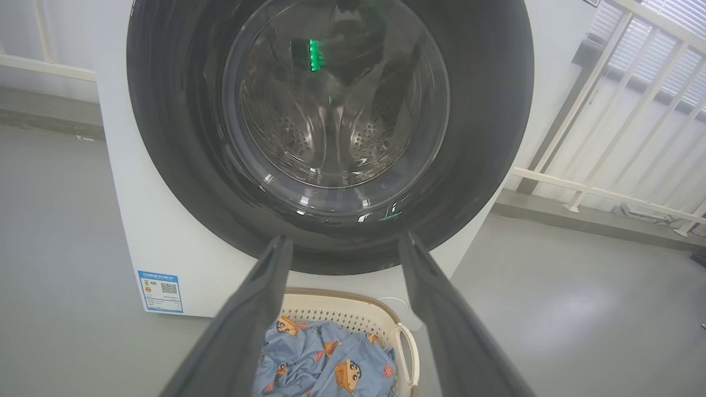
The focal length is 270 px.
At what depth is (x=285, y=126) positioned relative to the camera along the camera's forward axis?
0.39 meters

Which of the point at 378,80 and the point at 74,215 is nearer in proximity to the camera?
the point at 378,80

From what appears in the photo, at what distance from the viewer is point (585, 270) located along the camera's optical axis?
3.403ft

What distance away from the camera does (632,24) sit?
973 millimetres

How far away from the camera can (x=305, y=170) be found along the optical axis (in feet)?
1.41

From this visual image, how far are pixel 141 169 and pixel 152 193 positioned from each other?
38 millimetres

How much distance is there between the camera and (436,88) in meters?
0.34

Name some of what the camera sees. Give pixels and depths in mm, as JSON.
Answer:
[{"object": "door", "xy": [166, 138], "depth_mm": 316}]

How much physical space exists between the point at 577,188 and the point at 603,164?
15.7 cm

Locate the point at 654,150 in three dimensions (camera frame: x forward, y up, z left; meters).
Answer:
(1.223, 0.193, -1.446)

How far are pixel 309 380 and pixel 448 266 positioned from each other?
309 mm

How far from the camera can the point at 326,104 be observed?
1.247ft

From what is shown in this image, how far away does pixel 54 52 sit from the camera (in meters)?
0.85

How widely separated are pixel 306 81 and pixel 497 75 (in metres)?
0.23

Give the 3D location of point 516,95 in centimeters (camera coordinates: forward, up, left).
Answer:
(30.7, 10.9, -18.8)

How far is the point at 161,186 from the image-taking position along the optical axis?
1.228 feet

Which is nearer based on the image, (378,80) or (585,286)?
(378,80)

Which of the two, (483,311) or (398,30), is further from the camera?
(483,311)
